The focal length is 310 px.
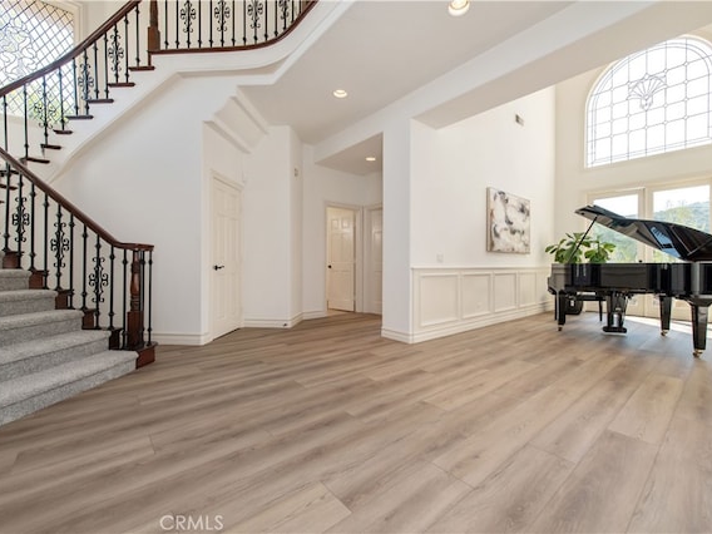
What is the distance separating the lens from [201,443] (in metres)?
1.62

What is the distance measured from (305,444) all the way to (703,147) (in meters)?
6.96

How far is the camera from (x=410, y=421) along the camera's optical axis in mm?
1816

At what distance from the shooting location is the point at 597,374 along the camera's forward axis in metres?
2.57

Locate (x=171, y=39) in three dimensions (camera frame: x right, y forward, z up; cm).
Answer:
(-267, 463, 329)

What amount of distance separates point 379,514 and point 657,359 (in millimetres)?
3367

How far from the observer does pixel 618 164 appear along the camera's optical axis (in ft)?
18.3

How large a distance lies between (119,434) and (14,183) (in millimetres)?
3646

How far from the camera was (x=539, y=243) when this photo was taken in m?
5.84

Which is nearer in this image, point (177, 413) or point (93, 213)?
point (177, 413)

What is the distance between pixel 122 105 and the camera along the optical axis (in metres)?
3.56

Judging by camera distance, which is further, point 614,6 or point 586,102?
point 586,102

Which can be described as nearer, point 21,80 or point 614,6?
point 614,6

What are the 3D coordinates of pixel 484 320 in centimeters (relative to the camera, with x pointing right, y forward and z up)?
(189, 456, -78)

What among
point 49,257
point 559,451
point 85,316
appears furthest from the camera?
point 49,257

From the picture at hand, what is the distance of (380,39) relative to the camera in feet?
9.03

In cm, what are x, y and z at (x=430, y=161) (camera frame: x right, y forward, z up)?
(94, 392, 133)

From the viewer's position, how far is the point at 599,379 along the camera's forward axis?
2458mm

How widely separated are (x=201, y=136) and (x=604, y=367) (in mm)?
4736

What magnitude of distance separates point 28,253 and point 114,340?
5.99 feet

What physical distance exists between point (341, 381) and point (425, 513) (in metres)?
1.35

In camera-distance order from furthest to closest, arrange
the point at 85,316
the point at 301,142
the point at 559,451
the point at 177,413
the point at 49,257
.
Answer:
the point at 301,142, the point at 49,257, the point at 85,316, the point at 177,413, the point at 559,451

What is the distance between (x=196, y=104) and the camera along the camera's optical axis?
3.67 meters
